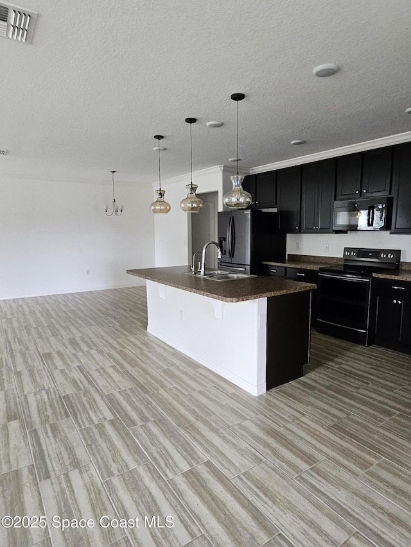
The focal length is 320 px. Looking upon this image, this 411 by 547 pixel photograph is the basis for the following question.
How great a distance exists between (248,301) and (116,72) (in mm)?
2040

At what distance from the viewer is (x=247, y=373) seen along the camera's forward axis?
2846 millimetres

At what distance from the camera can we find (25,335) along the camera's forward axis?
439 cm

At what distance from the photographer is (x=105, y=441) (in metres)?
2.17

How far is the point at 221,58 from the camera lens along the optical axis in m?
2.18

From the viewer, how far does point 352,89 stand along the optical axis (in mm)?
2635

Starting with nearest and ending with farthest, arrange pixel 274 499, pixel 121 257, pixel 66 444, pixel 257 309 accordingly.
pixel 274 499
pixel 66 444
pixel 257 309
pixel 121 257

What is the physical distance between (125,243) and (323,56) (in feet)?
21.4

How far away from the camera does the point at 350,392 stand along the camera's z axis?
2.81m

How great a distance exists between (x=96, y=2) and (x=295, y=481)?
2.78 metres

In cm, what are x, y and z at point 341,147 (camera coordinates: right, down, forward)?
(190, -175, 448)

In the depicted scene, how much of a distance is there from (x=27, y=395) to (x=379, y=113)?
13.8 feet

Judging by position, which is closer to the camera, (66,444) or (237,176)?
(66,444)

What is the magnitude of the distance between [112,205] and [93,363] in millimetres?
5068

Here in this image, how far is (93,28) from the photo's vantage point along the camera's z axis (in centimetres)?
187

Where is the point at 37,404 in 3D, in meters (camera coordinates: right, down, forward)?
(-1.38, 1.08, 2.66)

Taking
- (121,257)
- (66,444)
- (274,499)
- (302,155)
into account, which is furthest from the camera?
(121,257)

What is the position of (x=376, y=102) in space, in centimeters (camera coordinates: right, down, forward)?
(155, -154, 292)

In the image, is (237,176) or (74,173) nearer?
(237,176)

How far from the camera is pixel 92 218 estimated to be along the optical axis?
752 cm

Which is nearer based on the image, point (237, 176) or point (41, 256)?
point (237, 176)

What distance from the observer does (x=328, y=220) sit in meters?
4.71

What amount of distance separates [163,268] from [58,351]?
5.45ft
